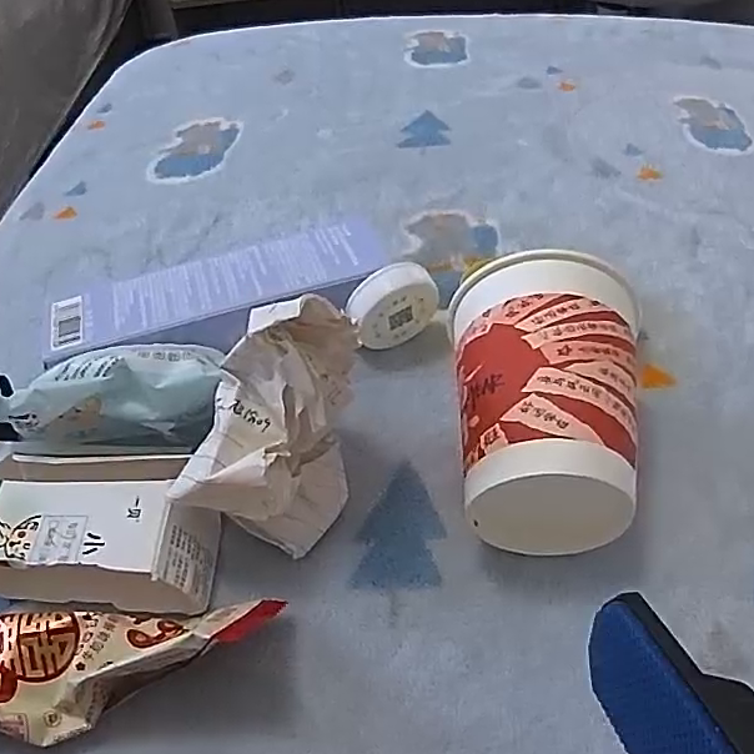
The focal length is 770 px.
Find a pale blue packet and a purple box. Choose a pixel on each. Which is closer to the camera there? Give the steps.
Pale blue packet: pixel (112, 395), depth ≈ 26.4 cm
Purple box: pixel (204, 298), depth ≈ 31.5 cm
Comparison: 26.4 < 31.5
Closer: pale blue packet
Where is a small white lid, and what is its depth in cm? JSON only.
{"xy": [397, 298], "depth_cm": 30.1}
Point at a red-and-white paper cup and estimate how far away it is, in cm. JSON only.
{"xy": [543, 327], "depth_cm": 22.9}
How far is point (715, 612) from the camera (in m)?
0.21
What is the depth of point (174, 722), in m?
0.22
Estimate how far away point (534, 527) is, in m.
0.23
